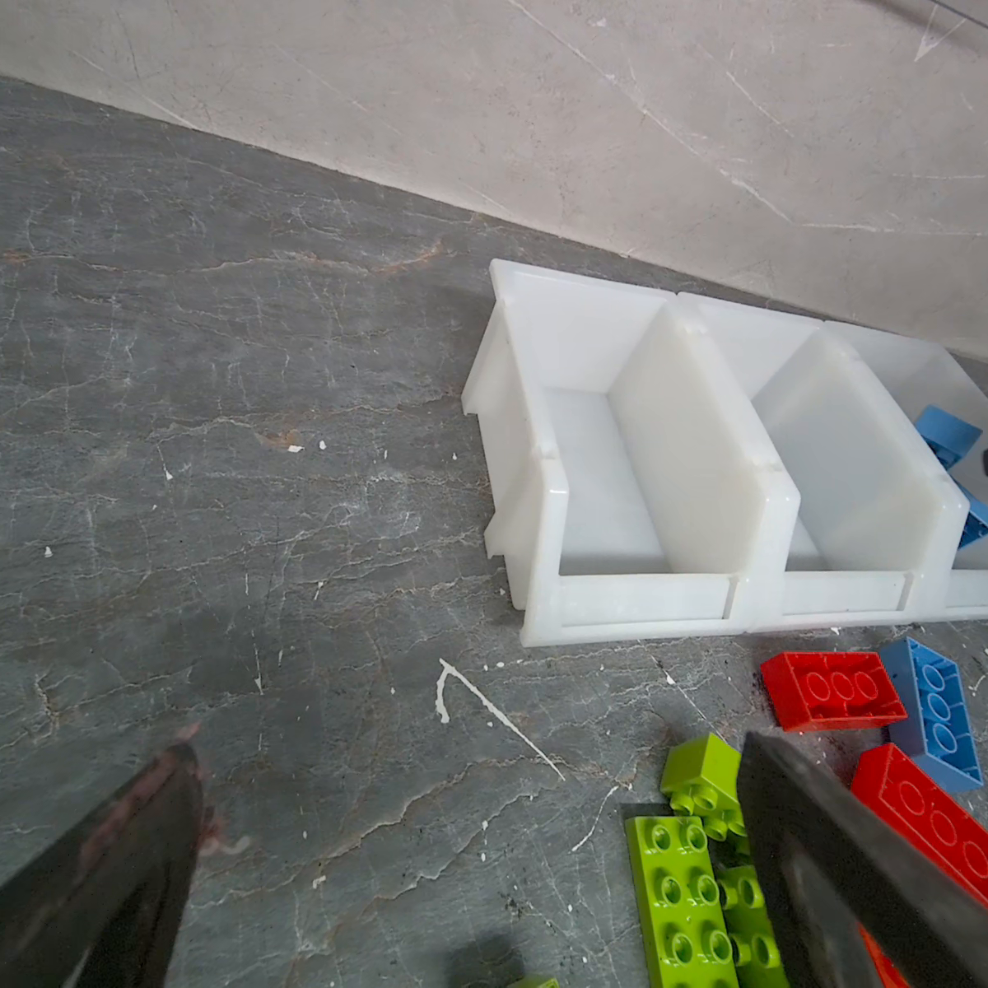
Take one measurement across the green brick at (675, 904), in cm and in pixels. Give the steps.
Actual span: about 3.3 cm
Opposite edges: (639, 910), (720, 897)
Span in pixels = sqrt((720 - 639)^2 + (910 - 897)^2) = 82 px
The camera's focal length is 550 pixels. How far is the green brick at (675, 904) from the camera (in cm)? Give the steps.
Distance from the camera = focal length * actual span / span in pixels = 550 * 3.3 / 82 = 22.1 cm
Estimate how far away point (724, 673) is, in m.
0.289
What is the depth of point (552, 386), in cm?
36.7
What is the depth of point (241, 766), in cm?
20.3
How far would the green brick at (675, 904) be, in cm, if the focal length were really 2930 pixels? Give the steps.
Distance from the camera = focal length * actual span / span in pixels = 2930 * 3.3 / 82 = 117.9 cm
